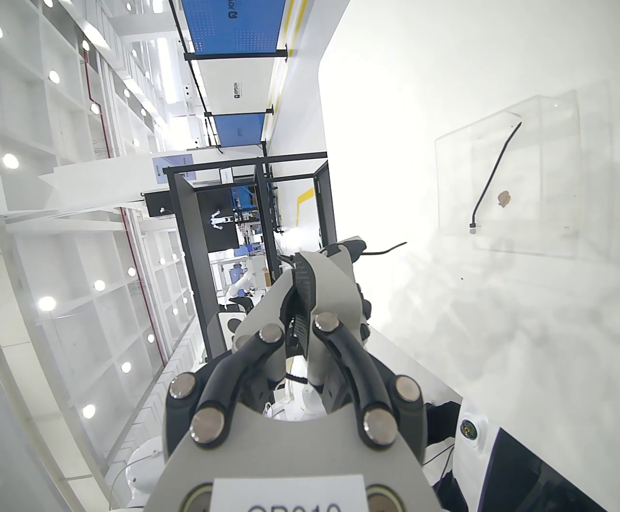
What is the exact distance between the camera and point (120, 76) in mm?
3923

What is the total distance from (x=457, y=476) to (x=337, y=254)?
0.987 metres

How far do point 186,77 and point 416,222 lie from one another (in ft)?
19.560

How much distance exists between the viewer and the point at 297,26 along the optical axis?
7.313 ft

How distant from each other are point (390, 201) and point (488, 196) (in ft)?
0.538

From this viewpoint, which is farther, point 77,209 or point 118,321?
point 118,321

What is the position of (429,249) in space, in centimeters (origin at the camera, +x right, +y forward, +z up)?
(16.6, 31.0, 1.0)

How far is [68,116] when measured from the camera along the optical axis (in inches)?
118.12

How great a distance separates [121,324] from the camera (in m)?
3.590

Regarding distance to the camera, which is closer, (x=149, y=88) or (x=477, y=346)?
(x=477, y=346)

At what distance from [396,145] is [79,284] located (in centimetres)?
416.5

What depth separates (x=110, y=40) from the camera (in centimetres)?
335.8

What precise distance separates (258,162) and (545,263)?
0.955m

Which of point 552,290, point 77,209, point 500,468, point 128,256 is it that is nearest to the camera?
point 552,290

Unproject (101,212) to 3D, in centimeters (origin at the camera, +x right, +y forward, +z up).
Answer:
(-329.4, 358.4, 74.4)

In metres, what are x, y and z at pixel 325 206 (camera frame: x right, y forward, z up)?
(0.097, 1.204, 0.258)

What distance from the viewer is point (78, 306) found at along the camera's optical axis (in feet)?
9.523

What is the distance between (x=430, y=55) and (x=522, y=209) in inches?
8.07

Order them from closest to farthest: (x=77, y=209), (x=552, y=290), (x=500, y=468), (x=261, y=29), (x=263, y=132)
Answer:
(x=552, y=290) < (x=500, y=468) < (x=261, y=29) < (x=77, y=209) < (x=263, y=132)

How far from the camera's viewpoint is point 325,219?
124.2cm

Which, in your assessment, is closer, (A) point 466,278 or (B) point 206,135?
(A) point 466,278

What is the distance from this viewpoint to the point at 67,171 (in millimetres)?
2778

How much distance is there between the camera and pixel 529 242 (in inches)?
7.49
